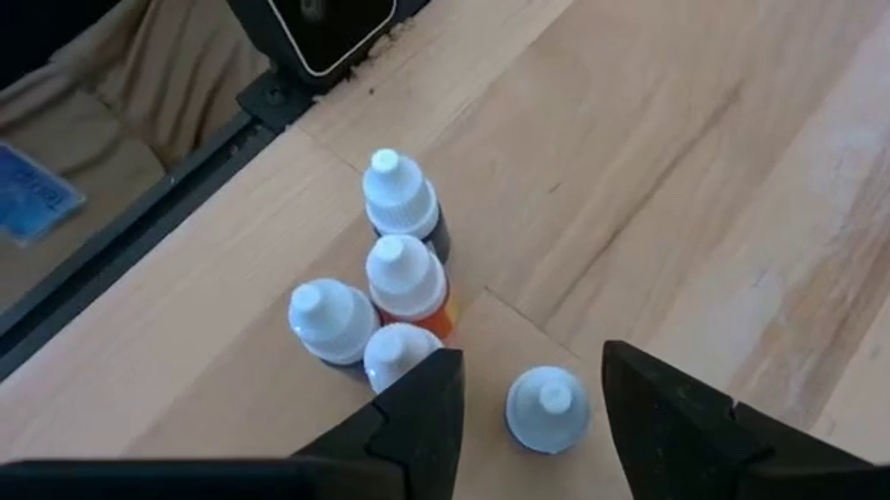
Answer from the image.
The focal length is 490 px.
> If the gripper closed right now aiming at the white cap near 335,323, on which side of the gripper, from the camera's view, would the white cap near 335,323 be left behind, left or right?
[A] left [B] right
[A] left
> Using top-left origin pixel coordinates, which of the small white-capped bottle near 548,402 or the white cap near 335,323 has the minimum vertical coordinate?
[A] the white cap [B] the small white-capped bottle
[A] the white cap
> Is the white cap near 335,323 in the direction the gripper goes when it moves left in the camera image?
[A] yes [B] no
[A] yes
